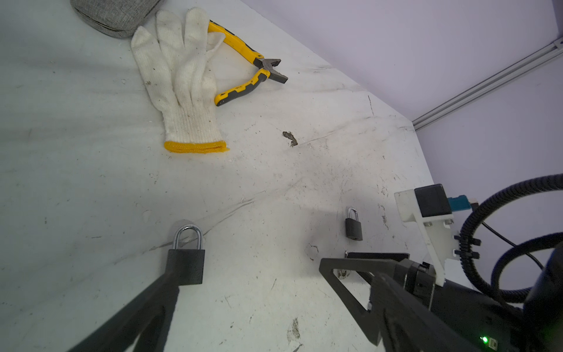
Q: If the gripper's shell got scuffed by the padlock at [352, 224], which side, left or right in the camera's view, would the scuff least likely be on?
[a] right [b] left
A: [b]
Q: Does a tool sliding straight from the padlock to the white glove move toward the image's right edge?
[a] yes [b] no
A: [b]
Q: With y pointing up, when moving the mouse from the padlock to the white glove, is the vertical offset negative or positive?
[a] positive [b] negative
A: [a]
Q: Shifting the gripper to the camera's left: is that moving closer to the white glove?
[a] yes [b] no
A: [a]
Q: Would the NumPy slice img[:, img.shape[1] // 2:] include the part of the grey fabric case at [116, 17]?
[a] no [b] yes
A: [a]
